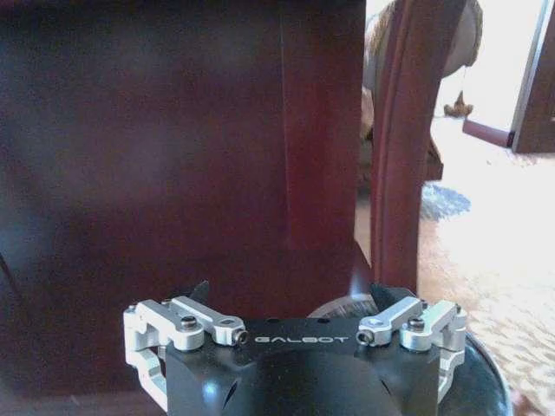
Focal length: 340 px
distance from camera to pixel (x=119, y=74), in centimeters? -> About 75.2 cm from the camera.
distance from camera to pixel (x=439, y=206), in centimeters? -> About 124.8 cm from the camera.
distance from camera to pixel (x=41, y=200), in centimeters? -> About 85.6 cm from the camera.
